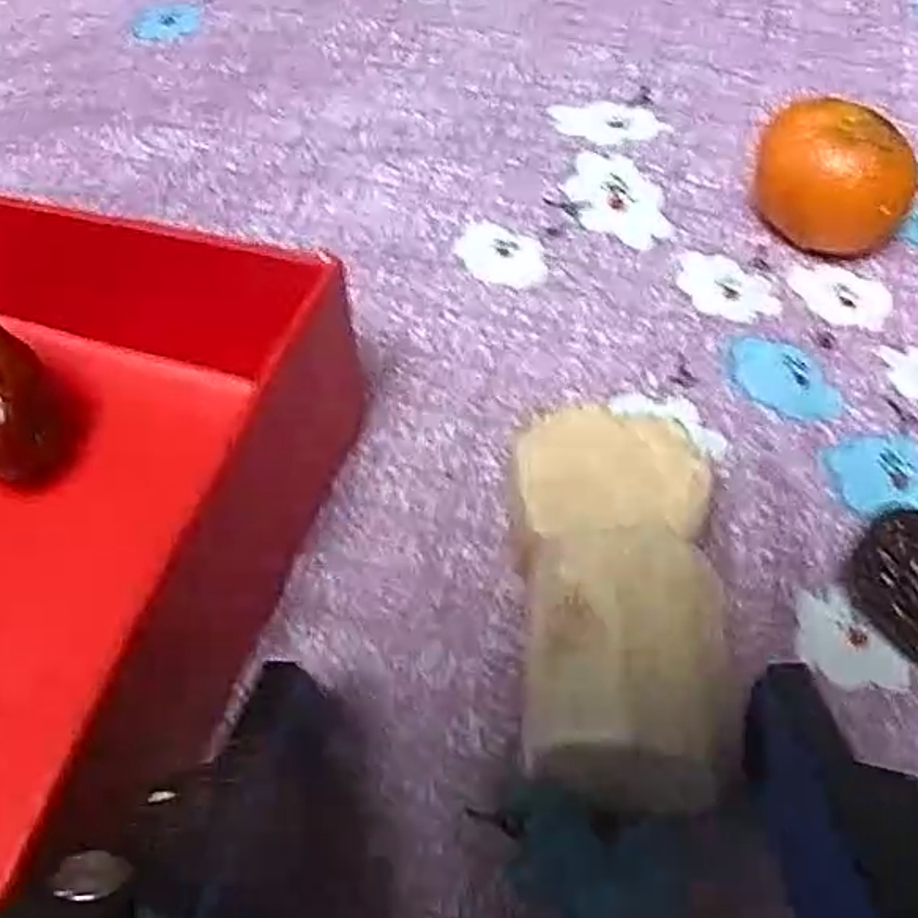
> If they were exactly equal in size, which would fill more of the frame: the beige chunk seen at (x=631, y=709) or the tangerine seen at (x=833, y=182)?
The beige chunk
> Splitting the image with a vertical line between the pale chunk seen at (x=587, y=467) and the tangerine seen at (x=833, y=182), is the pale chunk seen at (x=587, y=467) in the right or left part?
Left
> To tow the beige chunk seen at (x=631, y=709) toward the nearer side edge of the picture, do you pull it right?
Yes
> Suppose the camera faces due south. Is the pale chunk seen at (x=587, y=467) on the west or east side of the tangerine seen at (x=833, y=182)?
East
